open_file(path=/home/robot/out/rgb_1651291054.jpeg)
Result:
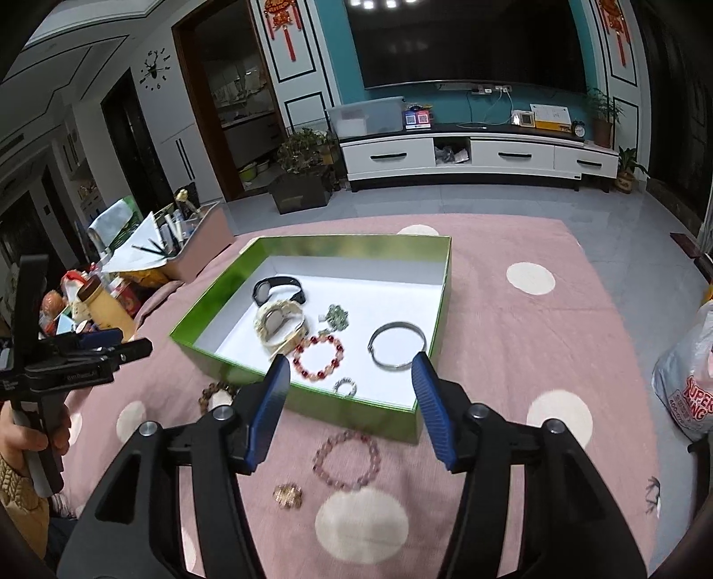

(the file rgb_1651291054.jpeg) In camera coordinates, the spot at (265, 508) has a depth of 17.1 centimetres.
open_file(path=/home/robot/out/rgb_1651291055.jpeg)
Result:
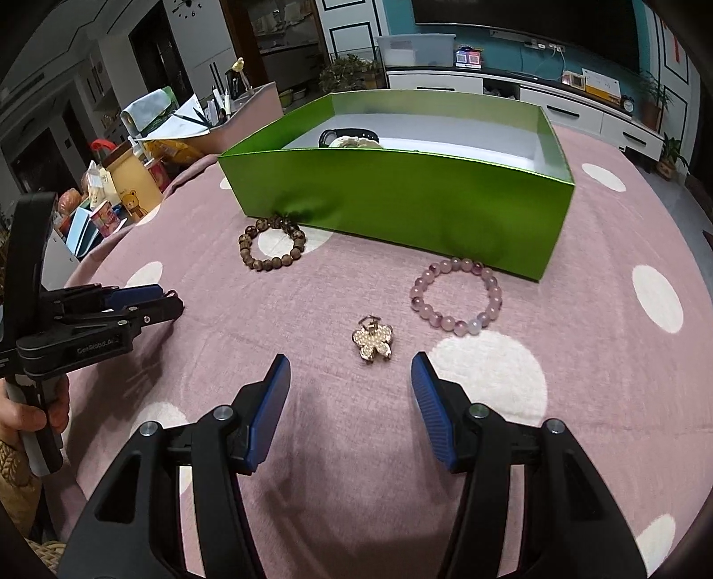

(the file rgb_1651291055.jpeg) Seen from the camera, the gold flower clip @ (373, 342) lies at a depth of 13.8 centimetres.
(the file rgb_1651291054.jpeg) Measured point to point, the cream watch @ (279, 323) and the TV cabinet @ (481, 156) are 168.7 centimetres apart.
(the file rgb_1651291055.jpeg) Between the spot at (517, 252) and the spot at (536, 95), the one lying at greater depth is the spot at (536, 95).
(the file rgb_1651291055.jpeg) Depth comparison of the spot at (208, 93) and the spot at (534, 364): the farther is the spot at (208, 93).
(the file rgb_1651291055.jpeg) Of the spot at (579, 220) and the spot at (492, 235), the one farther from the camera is the spot at (579, 220).
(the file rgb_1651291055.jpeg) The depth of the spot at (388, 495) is 9.8 centimetres.
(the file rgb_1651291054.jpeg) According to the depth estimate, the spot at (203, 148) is 216.0 centimetres from the camera.
